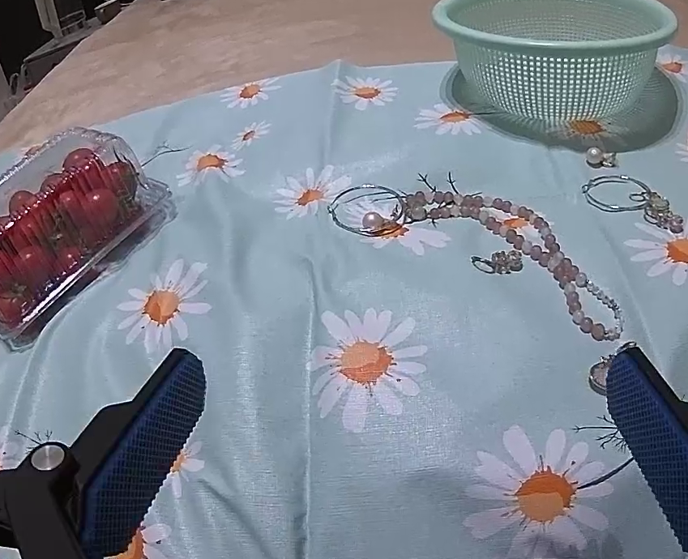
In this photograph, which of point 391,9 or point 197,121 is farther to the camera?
point 391,9

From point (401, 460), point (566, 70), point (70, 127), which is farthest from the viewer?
point (70, 127)

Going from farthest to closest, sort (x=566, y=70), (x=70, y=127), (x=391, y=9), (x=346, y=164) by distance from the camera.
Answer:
1. (x=391, y=9)
2. (x=70, y=127)
3. (x=346, y=164)
4. (x=566, y=70)

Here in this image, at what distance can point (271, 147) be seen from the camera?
1.275 feet

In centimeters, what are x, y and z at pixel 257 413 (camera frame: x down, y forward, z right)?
(6.2, 22.3, -4.0)

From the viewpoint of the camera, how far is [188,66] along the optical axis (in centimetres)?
62.5

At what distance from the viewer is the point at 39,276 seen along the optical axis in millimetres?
295

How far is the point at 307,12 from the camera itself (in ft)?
2.292

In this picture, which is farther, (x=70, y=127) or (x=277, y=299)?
(x=70, y=127)

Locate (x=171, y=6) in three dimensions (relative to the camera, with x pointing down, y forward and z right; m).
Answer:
(-0.672, 1.084, -0.462)

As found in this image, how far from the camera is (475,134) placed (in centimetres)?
34.7

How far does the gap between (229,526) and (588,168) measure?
30.3cm

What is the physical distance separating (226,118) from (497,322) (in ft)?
1.088

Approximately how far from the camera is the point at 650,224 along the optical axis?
24.9 centimetres

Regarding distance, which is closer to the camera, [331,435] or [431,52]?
[331,435]

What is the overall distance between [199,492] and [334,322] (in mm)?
105

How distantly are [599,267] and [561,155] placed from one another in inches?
4.73

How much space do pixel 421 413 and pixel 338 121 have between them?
26.9cm

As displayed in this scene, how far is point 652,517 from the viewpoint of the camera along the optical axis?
0.505 feet

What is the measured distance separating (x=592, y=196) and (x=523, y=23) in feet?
0.833

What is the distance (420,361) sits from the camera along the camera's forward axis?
0.222 metres

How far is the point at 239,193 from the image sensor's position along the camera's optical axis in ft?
1.143

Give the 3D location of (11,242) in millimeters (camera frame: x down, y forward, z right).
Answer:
(-16, 288, -230)
